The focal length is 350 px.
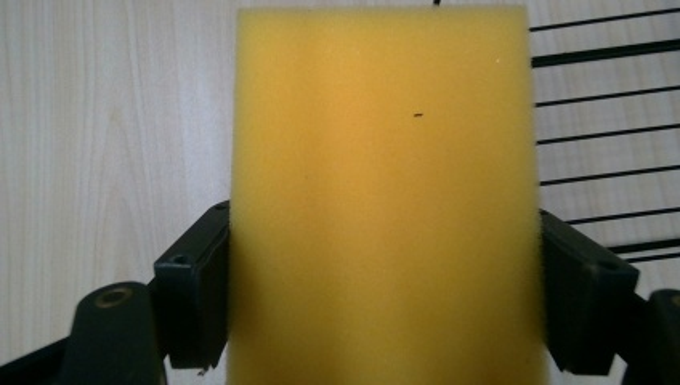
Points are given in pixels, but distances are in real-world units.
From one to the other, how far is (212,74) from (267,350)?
0.165 meters

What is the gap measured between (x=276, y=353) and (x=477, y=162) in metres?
0.059

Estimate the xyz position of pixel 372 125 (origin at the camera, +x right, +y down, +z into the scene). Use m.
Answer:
(0.007, -0.014, 0.074)

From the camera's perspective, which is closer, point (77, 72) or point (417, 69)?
point (417, 69)

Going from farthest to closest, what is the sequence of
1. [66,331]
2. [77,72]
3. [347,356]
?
1. [77,72]
2. [66,331]
3. [347,356]

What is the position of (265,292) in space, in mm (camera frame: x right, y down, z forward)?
(-16, 21, 74)

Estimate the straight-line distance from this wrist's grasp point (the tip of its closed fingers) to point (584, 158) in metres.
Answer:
0.140

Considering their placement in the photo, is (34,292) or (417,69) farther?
(34,292)

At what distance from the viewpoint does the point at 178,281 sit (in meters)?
0.064

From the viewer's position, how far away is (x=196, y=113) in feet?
0.626

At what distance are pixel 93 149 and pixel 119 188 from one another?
0.027 meters

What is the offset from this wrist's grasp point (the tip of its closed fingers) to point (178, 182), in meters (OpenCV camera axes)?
(-0.095, -0.012, 0.073)

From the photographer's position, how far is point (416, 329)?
0.237 ft

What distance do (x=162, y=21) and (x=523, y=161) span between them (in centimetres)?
21.0

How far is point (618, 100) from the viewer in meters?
0.186

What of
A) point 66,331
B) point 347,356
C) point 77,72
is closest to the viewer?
point 347,356

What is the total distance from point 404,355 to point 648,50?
0.737 feet

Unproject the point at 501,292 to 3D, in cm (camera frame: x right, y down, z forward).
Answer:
(3.4, 2.1, 7.3)

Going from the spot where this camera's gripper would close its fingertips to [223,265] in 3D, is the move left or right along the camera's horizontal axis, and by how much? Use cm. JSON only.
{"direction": "left", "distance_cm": 3.3}

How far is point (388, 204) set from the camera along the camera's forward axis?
7.3 cm

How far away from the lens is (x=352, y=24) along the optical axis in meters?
0.075

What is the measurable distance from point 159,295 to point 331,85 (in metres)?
0.054

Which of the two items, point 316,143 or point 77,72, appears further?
point 77,72

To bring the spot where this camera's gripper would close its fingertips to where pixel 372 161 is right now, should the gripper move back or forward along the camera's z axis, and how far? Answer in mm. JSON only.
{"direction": "back", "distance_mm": 39}

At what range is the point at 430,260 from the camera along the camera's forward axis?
0.239ft

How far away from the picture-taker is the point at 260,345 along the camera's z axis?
0.243 feet

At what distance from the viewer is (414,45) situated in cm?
7.5
